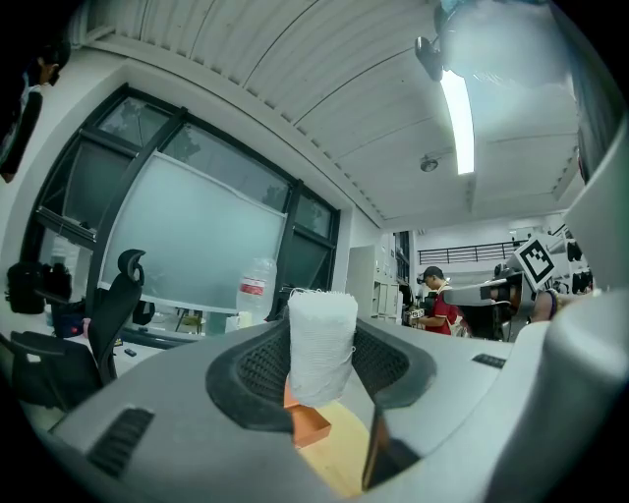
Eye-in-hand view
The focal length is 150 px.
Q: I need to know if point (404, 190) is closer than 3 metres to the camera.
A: Yes.
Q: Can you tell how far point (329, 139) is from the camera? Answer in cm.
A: Roughly 155.8 centimetres.
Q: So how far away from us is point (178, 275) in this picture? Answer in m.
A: It's roughly 0.970 metres from the lens.
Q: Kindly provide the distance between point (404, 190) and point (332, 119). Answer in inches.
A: ~62.4 inches
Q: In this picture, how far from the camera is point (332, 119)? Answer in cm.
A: About 128.9 centimetres.
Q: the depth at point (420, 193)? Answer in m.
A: 2.095 metres, roughly.
